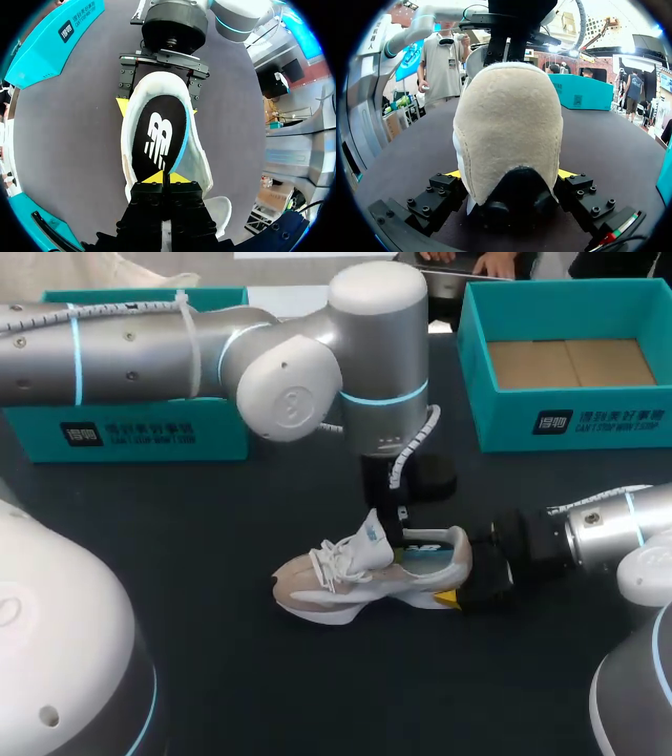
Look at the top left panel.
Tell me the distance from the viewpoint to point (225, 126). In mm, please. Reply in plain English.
Looking through the camera, point (225, 126) is about 234 mm away.

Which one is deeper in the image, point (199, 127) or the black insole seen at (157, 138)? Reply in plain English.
For the black insole seen at (157, 138) versus point (199, 127), the deeper object is point (199, 127).

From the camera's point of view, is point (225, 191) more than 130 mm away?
yes

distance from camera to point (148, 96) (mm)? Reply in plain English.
Point (148, 96) is at a depth of 106 mm.

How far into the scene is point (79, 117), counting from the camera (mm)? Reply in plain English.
Looking through the camera, point (79, 117) is about 168 mm away.

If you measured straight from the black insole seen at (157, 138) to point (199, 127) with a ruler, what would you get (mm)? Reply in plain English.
Point (199, 127) lies at a distance from the black insole seen at (157, 138) of about 135 mm.

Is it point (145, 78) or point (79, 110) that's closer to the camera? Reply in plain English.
Of the two, point (145, 78) and point (79, 110), the one nearest the camera is point (145, 78).

